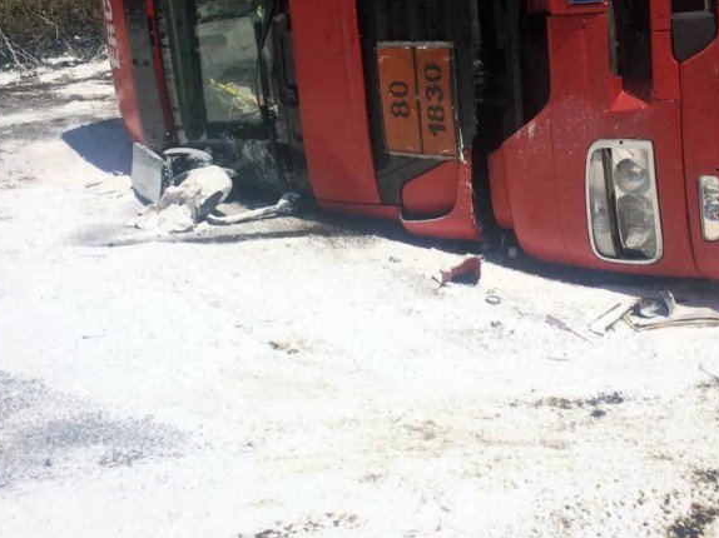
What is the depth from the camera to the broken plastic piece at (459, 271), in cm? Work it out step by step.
Opposite edges: (440, 273), (481, 273)
Actual span parallel to the image plane ≈ 12.7 cm
Span in the image = 481 - 440 = 41 px
Focal length ≈ 1010 px
Depth = focal length * actual span / span in the image = 1010 * 12.7 / 41 = 312.9 cm
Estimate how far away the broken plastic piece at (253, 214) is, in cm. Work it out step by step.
Opposite edges: (207, 222), (297, 202)
Actual span parallel to the image plane ≈ 33.8 cm
Span in the image = sqrt((297 - 207)^2 + (222 - 202)^2) = 92 px
Depth = focal length * actual span / span in the image = 1010 * 33.8 / 92 = 371.1 cm
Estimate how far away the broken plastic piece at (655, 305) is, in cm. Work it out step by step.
Opposite edges: (630, 310), (675, 305)
Actual span parallel to the image plane ≈ 12.9 cm
Span in the image = sqrt((675 - 630)^2 + (310 - 305)^2) = 45 px
Depth = focal length * actual span / span in the image = 1010 * 12.9 / 45 = 289.5 cm
